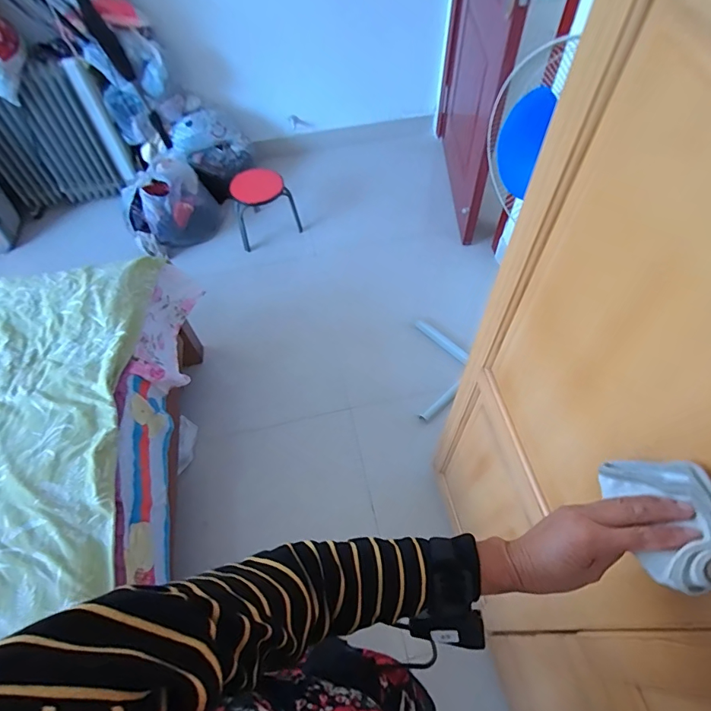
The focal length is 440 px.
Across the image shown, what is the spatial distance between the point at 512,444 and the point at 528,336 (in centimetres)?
23.2

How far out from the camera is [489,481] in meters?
0.924

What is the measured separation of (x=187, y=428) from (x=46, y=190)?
1574mm

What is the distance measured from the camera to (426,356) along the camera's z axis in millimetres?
2016

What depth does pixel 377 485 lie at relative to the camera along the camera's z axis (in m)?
1.610

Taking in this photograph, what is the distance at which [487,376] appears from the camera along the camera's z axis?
2.704 feet

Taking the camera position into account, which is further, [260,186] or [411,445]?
[260,186]

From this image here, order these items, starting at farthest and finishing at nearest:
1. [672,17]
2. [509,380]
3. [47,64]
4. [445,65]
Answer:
[445,65], [47,64], [509,380], [672,17]

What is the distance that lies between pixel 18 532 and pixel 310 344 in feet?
4.529

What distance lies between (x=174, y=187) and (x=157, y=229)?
195 millimetres

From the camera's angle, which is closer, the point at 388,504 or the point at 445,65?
the point at 388,504

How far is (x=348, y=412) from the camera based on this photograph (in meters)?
1.656

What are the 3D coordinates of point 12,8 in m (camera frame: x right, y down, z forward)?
(-1.126, -1.137, 1.550)

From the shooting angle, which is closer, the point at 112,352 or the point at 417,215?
the point at 112,352

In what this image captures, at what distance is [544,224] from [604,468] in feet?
0.967

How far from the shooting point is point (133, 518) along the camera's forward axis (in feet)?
3.437

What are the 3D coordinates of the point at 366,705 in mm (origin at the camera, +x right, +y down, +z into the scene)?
(8, 248, 299)

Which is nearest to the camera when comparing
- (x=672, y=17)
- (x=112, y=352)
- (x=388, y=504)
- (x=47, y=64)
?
(x=672, y=17)

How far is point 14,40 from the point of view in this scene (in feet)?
5.453

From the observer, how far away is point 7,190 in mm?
2135

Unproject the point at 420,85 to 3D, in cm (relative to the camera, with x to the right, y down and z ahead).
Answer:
(34.6, -140.0, 236.7)

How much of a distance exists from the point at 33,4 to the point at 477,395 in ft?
6.160

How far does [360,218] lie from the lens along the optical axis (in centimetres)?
232.6
